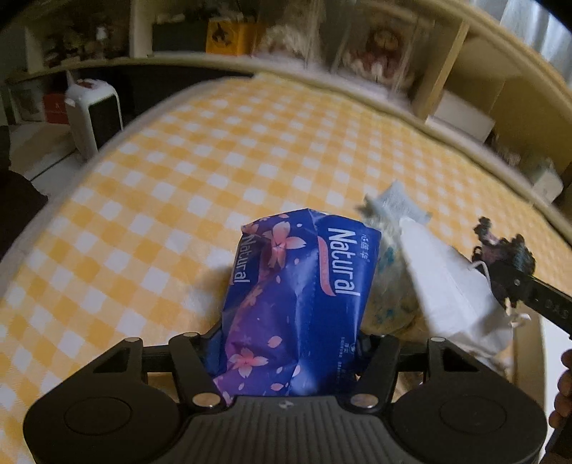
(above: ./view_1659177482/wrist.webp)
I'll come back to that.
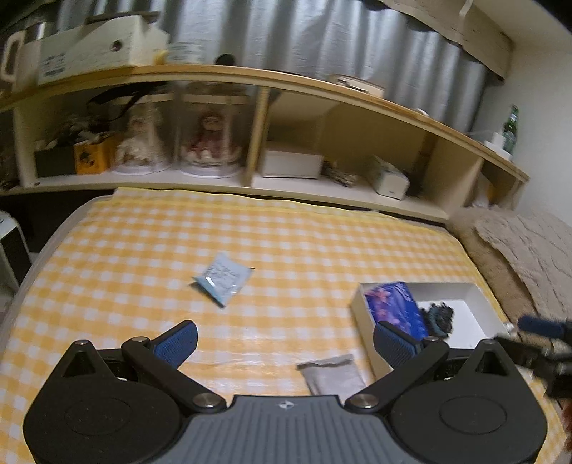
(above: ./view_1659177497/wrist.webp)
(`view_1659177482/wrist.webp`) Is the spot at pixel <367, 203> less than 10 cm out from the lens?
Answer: no
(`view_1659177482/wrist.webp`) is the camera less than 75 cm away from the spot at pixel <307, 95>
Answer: yes
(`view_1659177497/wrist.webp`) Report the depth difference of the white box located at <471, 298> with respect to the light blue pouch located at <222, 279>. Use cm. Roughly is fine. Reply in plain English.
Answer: Approximately 8 cm.
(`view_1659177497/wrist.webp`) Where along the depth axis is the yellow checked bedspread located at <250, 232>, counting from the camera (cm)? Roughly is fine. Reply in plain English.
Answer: The camera is 53 cm from the yellow checked bedspread located at <250, 232>.
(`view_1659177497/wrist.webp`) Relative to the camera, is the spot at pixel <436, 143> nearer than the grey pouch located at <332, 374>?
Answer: no
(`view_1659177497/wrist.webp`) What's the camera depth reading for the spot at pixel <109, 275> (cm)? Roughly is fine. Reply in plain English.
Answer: Around 36 cm.
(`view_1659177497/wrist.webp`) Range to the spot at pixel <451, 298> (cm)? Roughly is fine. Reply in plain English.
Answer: Roughly 51 cm.
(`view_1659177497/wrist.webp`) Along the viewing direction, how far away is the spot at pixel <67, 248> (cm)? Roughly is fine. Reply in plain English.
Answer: Its depth is about 37 cm.
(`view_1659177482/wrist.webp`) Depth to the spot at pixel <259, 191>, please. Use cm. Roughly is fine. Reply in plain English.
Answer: I'd say 26 cm.
